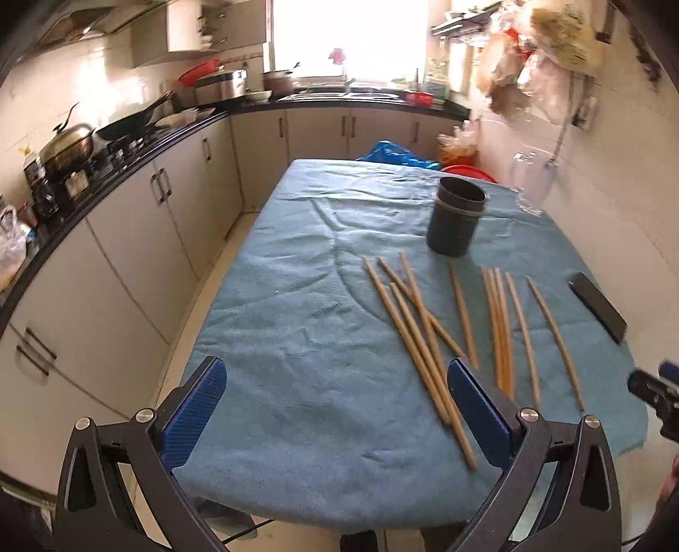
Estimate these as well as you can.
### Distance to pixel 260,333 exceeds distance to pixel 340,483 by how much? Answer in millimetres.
Around 105mm

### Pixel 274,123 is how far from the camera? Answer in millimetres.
Around 1313mm

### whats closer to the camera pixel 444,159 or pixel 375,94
Pixel 444,159

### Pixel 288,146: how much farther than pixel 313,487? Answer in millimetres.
Around 1257mm

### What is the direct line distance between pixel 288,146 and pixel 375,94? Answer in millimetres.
Around 737mm

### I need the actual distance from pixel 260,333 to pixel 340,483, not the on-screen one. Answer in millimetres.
Around 175mm

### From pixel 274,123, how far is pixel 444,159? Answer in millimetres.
Around 993mm

